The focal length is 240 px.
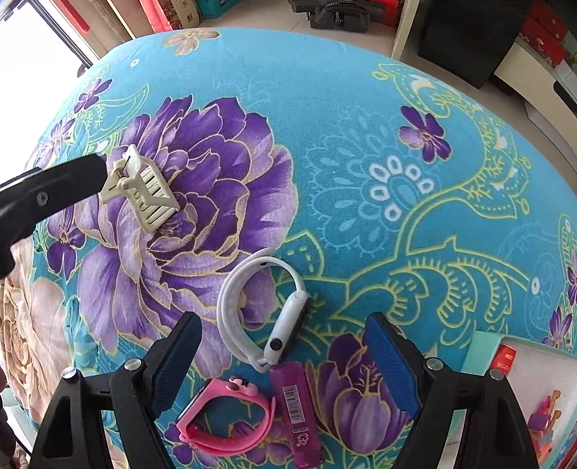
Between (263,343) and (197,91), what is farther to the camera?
(197,91)

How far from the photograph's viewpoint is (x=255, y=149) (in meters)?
0.153

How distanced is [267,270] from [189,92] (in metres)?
0.166

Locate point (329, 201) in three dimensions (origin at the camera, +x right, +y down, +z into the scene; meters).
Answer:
(0.025, -0.020, 0.142)

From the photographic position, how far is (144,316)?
13.5 cm

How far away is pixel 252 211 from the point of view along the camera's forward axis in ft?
0.477

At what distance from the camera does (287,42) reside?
17.8 centimetres

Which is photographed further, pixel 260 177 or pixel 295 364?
pixel 260 177

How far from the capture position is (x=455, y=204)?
0.441 feet

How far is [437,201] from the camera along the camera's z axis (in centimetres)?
13.6

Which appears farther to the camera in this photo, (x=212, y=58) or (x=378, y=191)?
(x=212, y=58)

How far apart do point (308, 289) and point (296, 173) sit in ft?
0.231

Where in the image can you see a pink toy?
(545, 415)

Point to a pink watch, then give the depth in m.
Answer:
(227,417), 0.118 m

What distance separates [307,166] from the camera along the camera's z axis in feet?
0.485

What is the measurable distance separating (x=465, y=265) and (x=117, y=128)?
1.003ft

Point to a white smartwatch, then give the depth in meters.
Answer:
[266, 306], 0.134 meters

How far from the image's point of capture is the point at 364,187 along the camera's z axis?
141 mm

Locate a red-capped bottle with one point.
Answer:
(503, 360)

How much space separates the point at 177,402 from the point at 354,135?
21.6cm

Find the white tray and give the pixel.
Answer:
(550, 378)

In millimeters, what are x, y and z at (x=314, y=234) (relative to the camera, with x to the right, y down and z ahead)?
(15, 0, 139)

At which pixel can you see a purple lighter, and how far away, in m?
(300, 409), 0.112 m
